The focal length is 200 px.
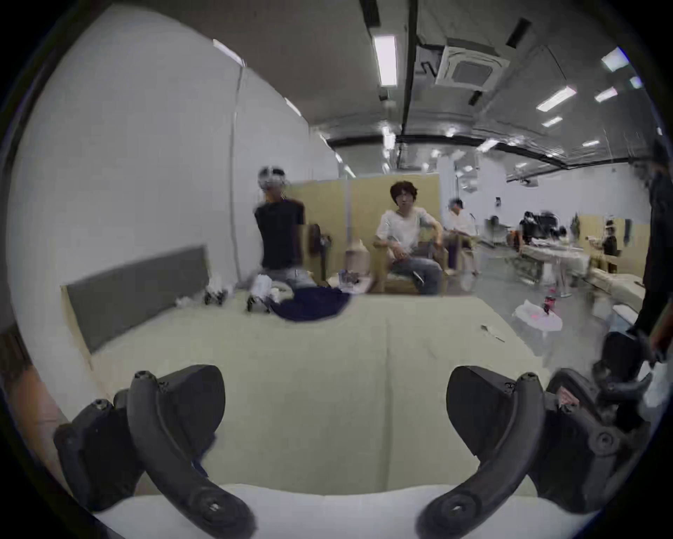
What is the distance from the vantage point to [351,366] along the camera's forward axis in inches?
22.99

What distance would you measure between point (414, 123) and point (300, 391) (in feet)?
25.388

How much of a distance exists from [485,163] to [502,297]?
21.379 ft

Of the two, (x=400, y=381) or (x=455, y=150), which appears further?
(x=455, y=150)

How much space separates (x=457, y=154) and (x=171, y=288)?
8437 millimetres

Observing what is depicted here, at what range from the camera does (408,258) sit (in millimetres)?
1543

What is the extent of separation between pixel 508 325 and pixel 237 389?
1.144m

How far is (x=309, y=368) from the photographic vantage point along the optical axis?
57.9 cm

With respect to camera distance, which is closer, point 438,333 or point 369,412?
point 369,412

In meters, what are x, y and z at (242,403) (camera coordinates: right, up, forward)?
(-0.256, -0.361, 0.425)

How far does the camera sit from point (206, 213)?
4.661 feet

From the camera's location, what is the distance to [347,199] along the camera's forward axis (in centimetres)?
206.6

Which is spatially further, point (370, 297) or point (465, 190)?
point (465, 190)

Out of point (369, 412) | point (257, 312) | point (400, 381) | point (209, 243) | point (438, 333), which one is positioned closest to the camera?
point (369, 412)

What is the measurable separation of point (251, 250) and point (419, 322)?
1.883 m

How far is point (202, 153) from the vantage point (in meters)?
1.246

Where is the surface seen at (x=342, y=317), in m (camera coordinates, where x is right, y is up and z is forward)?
(0.028, -0.219, 0.909)

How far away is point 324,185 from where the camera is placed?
206.3 cm

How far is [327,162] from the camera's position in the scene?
184.62 inches

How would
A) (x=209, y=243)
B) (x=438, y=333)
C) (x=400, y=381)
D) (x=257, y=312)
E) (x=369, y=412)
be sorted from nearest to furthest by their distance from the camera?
(x=369, y=412) → (x=400, y=381) → (x=438, y=333) → (x=257, y=312) → (x=209, y=243)

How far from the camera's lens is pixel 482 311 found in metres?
0.869

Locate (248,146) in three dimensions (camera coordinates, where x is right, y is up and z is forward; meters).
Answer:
(-0.983, 1.389, 1.811)

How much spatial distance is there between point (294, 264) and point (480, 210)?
751.8cm
